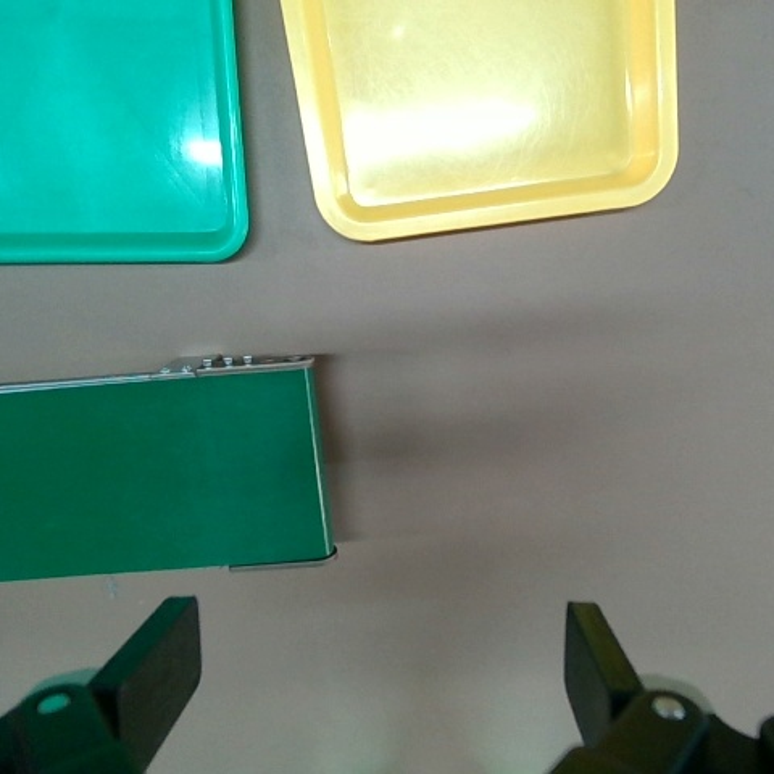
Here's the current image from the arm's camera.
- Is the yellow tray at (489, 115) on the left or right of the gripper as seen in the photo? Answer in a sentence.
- The yellow tray at (489, 115) is positioned to the gripper's right.
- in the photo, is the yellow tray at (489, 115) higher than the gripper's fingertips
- Yes.
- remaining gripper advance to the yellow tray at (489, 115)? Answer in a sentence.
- Along where the gripper points, the separation between its tips and the yellow tray at (489, 115) is 327 mm.
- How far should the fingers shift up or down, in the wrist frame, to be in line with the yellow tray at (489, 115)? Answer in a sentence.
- To line the gripper up with the yellow tray at (489, 115) in its own frame, it must move 228 mm up.
